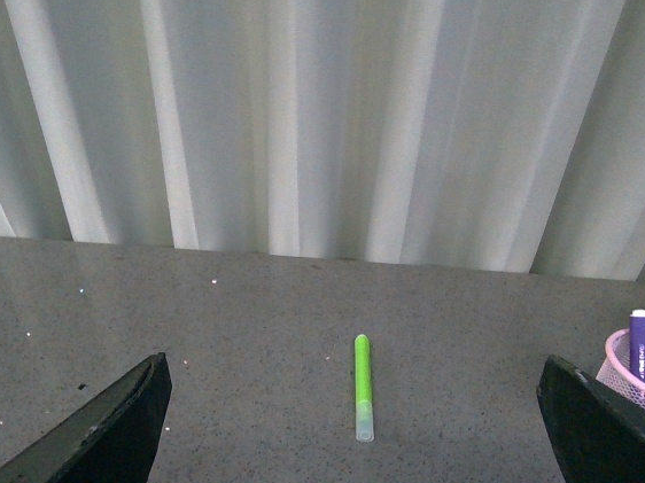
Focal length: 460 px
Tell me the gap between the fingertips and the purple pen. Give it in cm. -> 39.4 centimetres
